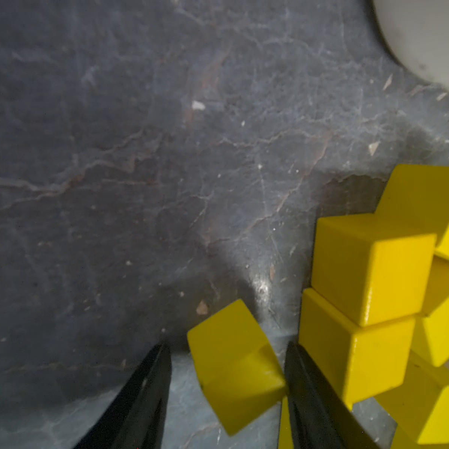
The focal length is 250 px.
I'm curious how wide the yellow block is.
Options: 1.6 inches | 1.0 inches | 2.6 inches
1.0 inches
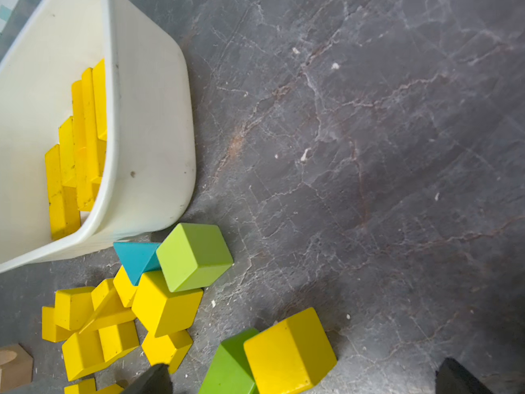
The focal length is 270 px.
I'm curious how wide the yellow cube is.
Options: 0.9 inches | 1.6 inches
1.6 inches
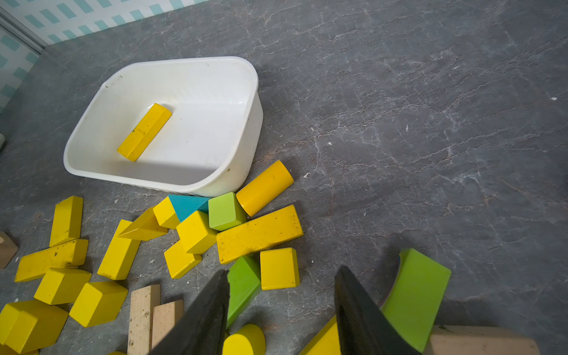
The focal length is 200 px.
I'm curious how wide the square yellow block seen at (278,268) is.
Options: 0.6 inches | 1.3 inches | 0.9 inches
1.3 inches
